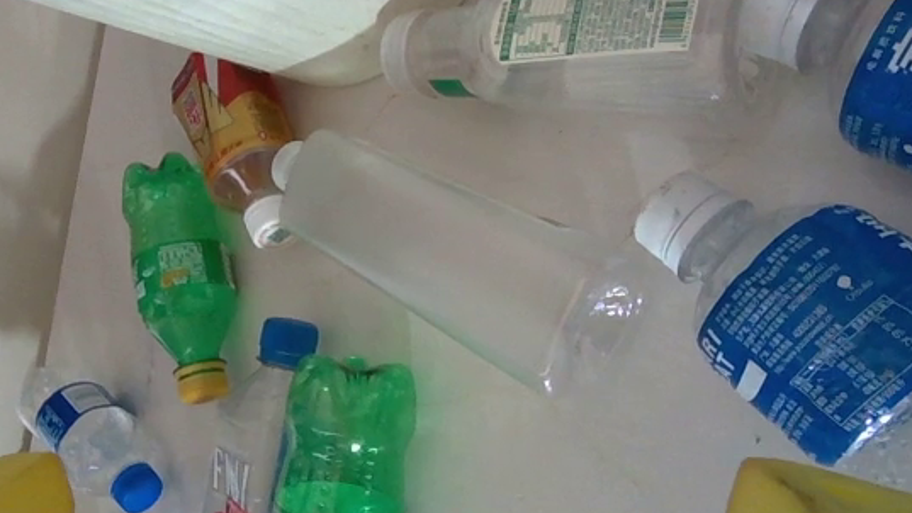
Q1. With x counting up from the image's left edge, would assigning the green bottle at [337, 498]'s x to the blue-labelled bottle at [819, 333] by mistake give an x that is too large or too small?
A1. Too small

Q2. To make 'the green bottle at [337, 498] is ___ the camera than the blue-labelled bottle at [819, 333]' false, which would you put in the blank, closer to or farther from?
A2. Closer to

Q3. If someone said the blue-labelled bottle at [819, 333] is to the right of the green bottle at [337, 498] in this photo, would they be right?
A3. Yes

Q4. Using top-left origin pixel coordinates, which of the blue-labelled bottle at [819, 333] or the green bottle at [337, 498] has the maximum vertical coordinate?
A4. The green bottle

